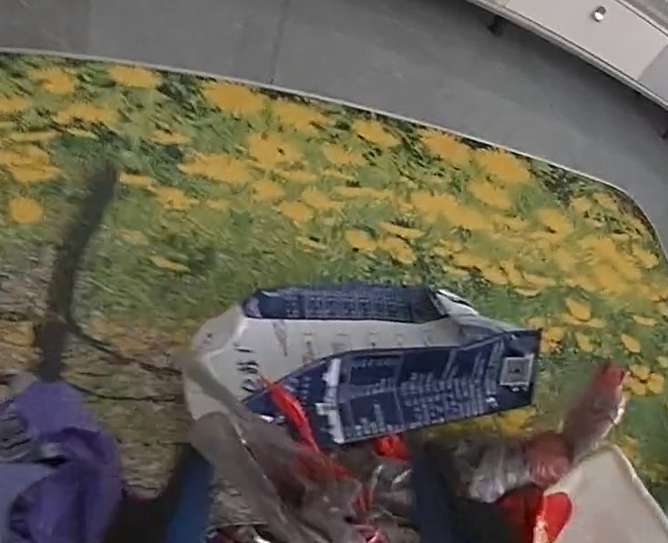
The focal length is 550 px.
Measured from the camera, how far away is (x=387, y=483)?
0.18 metres

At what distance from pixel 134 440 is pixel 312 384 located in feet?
0.21

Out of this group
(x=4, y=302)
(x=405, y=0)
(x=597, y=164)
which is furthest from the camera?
(x=405, y=0)

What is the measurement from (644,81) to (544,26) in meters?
0.43

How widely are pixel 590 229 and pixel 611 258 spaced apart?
2.4 centimetres

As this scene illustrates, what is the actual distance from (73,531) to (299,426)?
79 mm

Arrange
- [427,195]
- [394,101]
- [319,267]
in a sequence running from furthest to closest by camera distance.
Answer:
[394,101] → [427,195] → [319,267]

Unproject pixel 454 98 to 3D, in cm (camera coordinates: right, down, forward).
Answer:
(29.7, -42.9, 129.6)

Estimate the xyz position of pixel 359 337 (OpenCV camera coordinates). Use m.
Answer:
(0.009, 0.024, 0.202)

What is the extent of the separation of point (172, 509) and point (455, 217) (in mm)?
243

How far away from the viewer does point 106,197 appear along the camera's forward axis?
225mm

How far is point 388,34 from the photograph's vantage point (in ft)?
4.48

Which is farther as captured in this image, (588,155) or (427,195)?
(588,155)

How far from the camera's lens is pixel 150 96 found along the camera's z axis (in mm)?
270

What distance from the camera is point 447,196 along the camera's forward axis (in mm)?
305

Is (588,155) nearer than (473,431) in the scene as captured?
No

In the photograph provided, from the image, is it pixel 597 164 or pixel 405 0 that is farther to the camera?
pixel 405 0

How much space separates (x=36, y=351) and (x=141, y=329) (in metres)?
0.04

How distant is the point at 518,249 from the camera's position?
30.2 centimetres

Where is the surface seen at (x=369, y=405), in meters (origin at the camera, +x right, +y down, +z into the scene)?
(0.013, 0.048, 0.194)

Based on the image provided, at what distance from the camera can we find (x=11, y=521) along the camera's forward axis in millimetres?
105

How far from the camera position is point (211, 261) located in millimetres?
226

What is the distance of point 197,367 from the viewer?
6.85 inches
